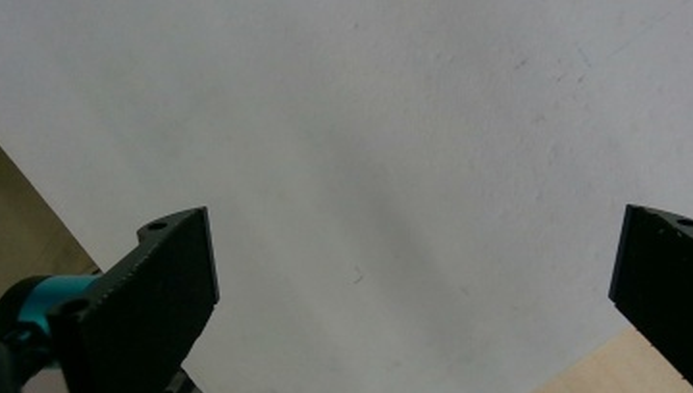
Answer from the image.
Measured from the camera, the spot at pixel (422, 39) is 193 mm away.
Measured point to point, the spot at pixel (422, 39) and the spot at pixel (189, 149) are 121 mm apart.
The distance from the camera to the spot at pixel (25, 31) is 197 mm.
